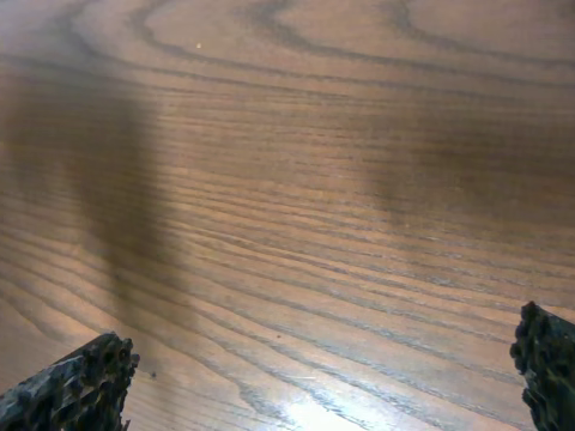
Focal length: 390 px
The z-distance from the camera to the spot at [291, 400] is 22 cm.
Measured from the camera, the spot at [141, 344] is 26 cm away.
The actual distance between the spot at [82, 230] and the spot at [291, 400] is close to 20 cm.
